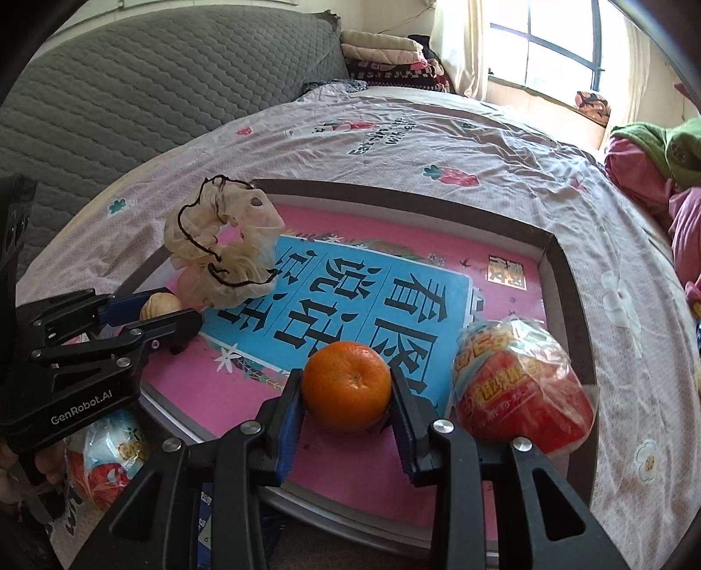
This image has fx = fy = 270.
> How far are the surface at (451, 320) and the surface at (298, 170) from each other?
about 11.2 inches
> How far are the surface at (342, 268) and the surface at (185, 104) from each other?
about 32.8 inches
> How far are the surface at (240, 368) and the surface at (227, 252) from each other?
about 2.9 inches
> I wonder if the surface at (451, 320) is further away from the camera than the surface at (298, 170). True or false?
false
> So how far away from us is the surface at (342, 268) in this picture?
about 7.4 inches
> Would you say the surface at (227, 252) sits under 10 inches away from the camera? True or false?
true
